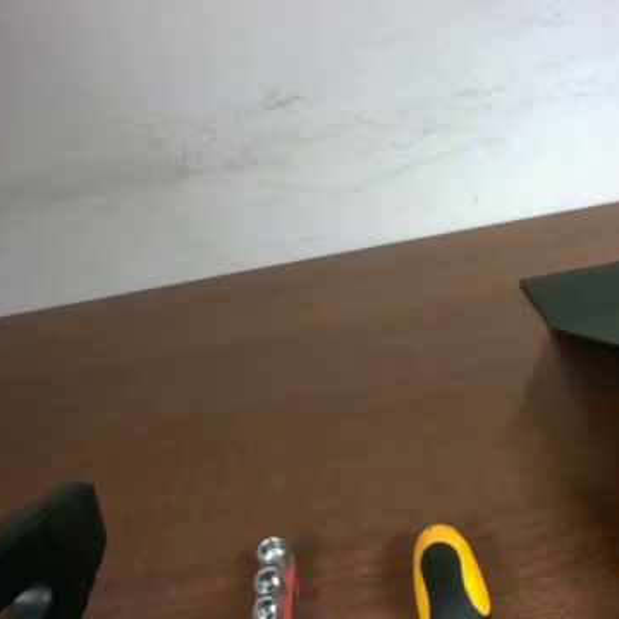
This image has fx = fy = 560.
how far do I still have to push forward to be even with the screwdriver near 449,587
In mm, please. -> Roughly 86 mm.
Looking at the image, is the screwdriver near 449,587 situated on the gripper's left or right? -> Hmm, right.
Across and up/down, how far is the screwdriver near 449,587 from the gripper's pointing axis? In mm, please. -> Move 34 mm to the right and 132 mm down.
